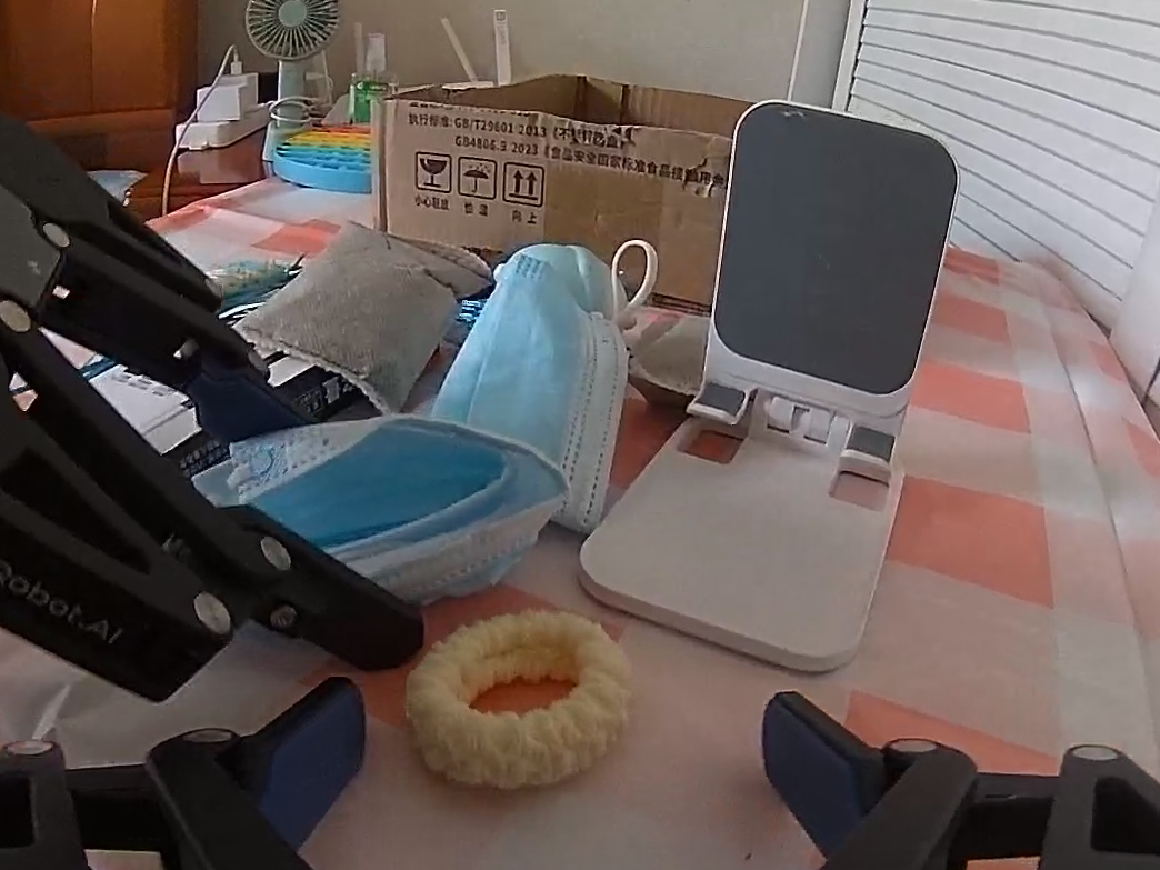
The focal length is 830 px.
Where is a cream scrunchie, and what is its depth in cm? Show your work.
Position in the image: (541, 746)
Endpoints: (406, 709), (630, 691)
Size in the image = √((630 − 406)² + (709 − 691)²) = 225 px
Real size ≈ 4.4 cm
Distance = focal length × real size ÷ size in the image = 830 × 4.4 ÷ 225 = 16.2 cm
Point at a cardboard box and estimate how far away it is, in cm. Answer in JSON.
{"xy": [597, 163], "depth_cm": 34.3}
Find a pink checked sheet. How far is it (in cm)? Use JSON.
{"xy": [1048, 606], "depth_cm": 20.9}
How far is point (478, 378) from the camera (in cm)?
23.1
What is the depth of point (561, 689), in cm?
17.3
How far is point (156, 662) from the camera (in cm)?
11.1
